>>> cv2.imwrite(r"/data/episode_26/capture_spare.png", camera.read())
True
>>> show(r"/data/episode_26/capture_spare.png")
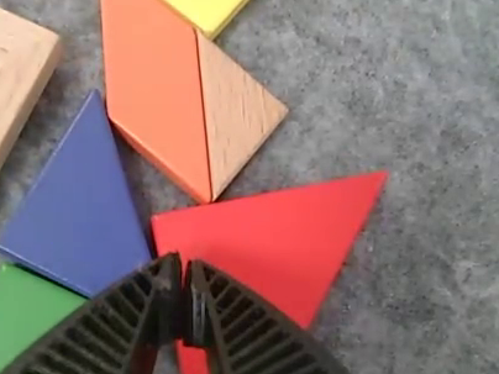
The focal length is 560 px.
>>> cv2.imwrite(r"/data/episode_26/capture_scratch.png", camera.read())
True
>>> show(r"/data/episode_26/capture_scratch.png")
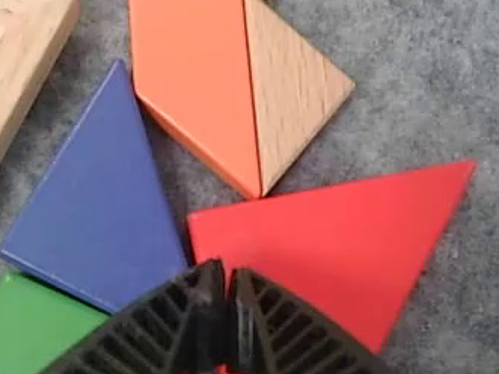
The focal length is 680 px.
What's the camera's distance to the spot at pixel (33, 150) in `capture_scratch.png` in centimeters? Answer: 14.9
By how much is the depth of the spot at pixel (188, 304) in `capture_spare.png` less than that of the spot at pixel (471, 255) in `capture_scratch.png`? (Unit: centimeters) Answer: 3.7
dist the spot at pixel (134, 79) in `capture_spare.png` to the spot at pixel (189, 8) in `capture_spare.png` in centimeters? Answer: 2.7
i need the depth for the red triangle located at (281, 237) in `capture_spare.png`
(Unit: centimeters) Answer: 15.1
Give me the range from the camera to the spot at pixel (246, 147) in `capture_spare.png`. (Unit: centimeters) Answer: 15.4
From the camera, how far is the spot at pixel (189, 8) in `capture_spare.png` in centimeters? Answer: 15.6
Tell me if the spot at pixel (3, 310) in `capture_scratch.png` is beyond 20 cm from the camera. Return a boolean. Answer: False
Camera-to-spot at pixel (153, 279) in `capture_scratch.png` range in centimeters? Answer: 14.0
